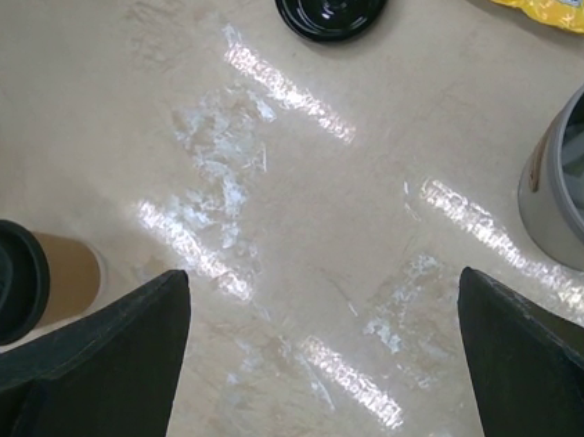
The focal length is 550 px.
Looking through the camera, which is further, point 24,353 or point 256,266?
point 256,266

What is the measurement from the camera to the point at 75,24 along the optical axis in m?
0.499

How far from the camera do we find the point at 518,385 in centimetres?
10.0

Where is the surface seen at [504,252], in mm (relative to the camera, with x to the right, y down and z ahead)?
(152, 24, 380)

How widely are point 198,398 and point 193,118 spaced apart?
0.750 feet

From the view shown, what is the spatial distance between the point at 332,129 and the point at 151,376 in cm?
32.7

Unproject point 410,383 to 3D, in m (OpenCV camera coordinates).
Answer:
(0.087, 0.121, 0.393)

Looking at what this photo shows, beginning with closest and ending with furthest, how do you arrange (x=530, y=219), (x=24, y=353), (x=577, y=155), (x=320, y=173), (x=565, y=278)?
1. (x=24, y=353)
2. (x=577, y=155)
3. (x=530, y=219)
4. (x=565, y=278)
5. (x=320, y=173)

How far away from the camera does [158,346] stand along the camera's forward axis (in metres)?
0.123

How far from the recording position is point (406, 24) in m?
0.412

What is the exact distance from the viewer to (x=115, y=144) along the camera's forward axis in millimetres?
478

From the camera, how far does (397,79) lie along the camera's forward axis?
0.411m

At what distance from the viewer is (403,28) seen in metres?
0.412

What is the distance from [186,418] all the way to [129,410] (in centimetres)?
36.2

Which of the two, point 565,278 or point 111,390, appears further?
point 565,278

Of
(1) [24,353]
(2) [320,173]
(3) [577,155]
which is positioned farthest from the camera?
(2) [320,173]

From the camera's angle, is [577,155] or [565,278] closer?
[577,155]

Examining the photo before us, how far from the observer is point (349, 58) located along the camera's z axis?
0.423 metres

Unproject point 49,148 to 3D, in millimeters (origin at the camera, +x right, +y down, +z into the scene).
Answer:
(-216, -62, 498)

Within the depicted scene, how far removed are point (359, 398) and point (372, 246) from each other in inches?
4.48

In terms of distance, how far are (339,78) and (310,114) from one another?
36 millimetres

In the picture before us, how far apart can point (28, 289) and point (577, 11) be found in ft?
1.360

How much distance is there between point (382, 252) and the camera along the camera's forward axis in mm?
405
